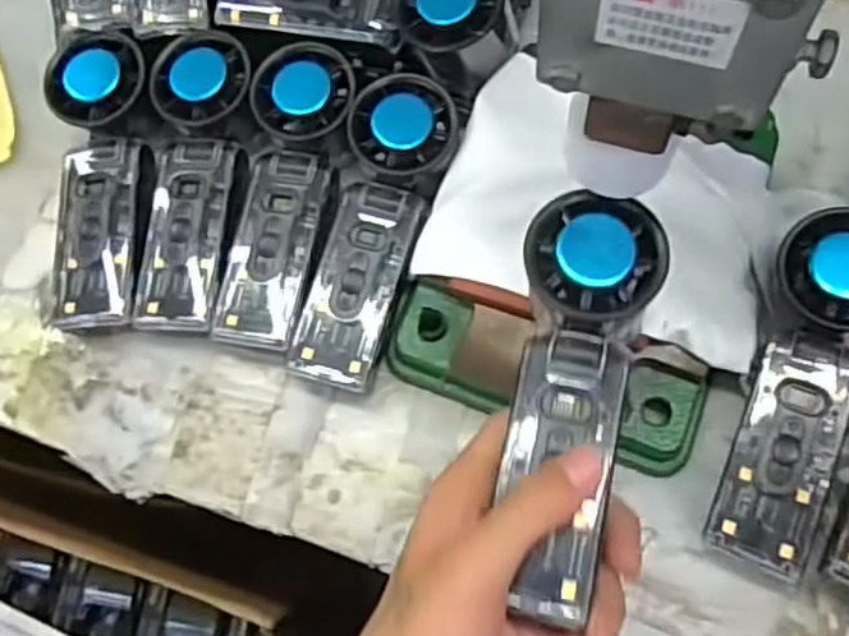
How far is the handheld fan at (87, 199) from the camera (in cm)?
45.3
